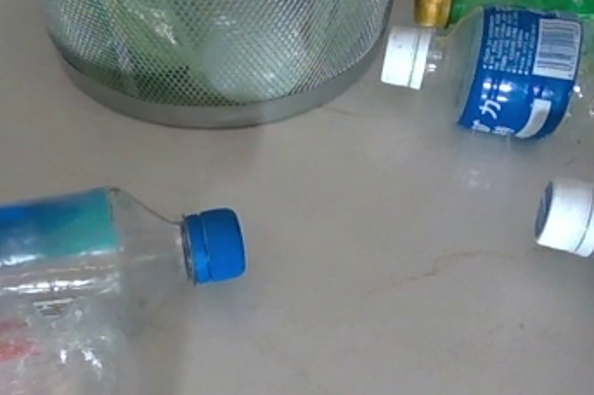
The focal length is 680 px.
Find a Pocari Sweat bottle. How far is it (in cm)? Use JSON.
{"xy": [518, 71], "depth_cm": 31.7}
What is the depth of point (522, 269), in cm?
30.9
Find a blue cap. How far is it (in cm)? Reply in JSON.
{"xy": [213, 234], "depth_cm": 27.9}
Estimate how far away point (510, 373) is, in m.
0.28
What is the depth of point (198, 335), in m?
0.30
